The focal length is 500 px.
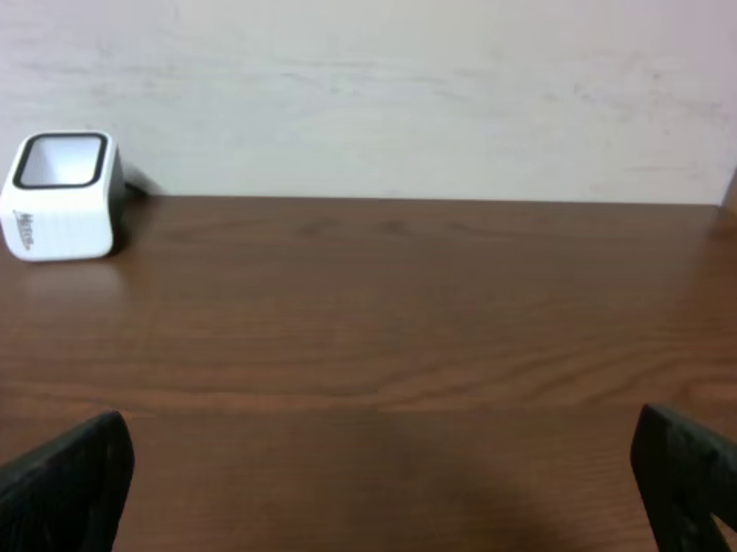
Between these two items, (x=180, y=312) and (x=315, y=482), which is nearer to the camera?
(x=315, y=482)

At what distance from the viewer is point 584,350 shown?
38.0 cm

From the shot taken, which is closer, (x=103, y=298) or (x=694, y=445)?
(x=694, y=445)

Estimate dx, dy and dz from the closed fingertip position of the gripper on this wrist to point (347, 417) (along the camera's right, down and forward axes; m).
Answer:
(-0.014, 0.055, 0.218)

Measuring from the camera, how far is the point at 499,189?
61.7cm

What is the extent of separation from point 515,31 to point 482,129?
0.351 ft

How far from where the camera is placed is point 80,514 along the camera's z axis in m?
0.078

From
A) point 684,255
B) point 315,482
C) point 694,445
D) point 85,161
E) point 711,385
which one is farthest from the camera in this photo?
point 684,255

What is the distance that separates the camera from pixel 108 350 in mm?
356

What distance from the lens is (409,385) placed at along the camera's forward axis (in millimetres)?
340

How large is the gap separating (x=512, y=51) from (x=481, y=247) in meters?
0.219

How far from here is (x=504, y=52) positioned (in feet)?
1.758

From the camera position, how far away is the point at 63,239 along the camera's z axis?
1.444 feet

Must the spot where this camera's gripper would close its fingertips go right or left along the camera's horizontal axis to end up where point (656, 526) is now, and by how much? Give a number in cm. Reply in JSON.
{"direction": "right", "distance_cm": 5.1}

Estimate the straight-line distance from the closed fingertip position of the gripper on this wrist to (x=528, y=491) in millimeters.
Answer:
216

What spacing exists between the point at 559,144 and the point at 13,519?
625 millimetres

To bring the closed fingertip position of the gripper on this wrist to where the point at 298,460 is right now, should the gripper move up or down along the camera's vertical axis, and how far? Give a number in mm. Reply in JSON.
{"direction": "down", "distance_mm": 71}

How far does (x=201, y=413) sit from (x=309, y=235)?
0.248 m

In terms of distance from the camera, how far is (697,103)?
0.577 m

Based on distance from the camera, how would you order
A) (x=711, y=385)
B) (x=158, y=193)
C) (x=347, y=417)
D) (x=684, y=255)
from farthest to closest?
(x=158, y=193), (x=684, y=255), (x=711, y=385), (x=347, y=417)

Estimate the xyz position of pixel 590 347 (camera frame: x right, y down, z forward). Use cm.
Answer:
(17.2, 5.5, 38.4)

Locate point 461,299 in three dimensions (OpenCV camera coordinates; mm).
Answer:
(81, 21, 432)

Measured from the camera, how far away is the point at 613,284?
466mm

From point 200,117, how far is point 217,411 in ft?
1.190

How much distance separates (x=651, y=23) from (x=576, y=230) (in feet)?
0.772

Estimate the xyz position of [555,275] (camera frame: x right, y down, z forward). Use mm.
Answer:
(179, -1, 477)
